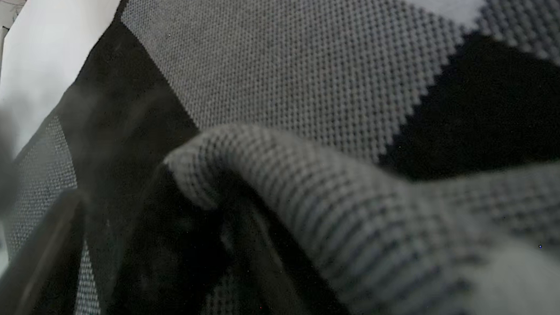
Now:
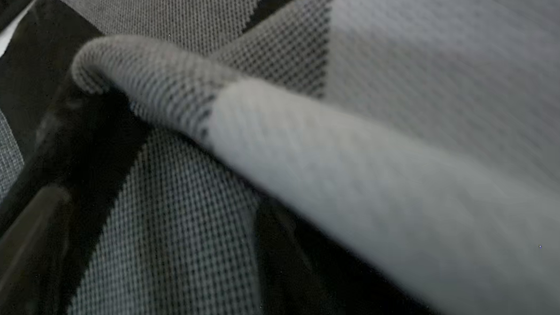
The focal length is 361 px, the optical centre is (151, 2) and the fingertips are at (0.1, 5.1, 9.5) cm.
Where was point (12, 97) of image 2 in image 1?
[75, 145]
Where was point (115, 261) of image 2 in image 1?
out of view
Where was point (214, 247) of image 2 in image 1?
out of view
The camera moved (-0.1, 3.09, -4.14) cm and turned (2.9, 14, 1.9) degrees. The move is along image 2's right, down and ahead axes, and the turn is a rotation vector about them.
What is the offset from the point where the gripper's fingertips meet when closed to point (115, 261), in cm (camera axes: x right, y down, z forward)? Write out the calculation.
In image 1: out of view, so can't triangulate
Depth ≈ 10.9 cm
Right of the camera ≈ -1.1 cm
Down from the camera ≈ 7.3 cm
From the fingertips = (right, down, depth) - fingertips = (-1.1, 7.3, 10.9) - (0.1, 5.1, 9.5) = (-1.2, 2.2, 1.4) cm
Is that point where the fingertips would close? no
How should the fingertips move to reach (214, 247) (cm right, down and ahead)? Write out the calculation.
In image 1: out of view, so can't triangulate
Depth ≈ 9.6 cm
Right of the camera ≈ 1.7 cm
Down from the camera ≈ 6.0 cm
From the fingertips = (right, down, depth) - fingertips = (1.7, 6.0, 9.6) - (0.1, 5.1, 9.5) = (1.6, 0.9, 0.1) cm
Is that point where the fingertips would close? yes
